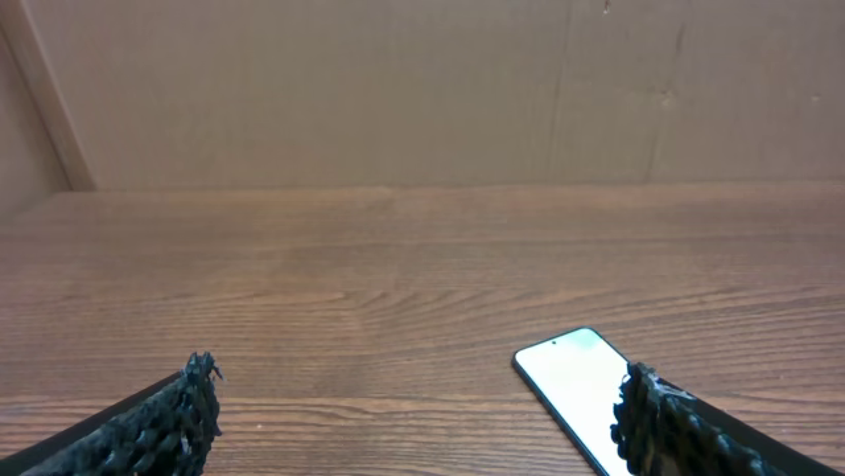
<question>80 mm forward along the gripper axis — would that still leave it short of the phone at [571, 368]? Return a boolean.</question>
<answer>True</answer>
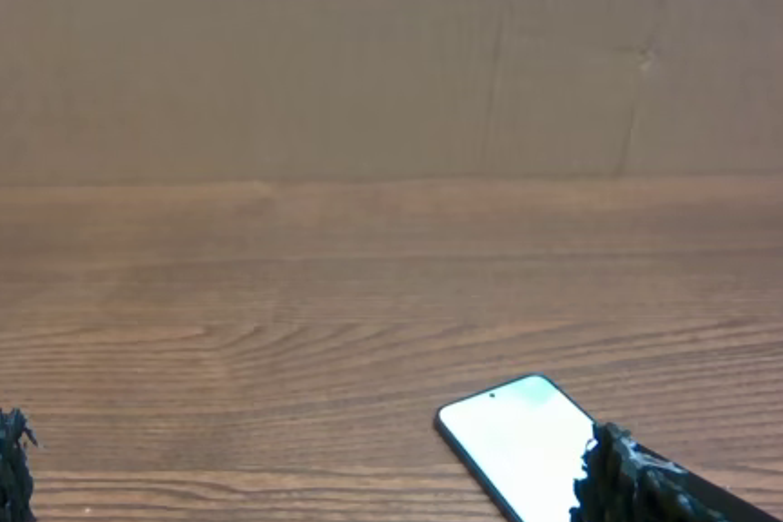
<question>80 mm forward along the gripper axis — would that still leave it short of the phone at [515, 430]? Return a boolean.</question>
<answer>True</answer>
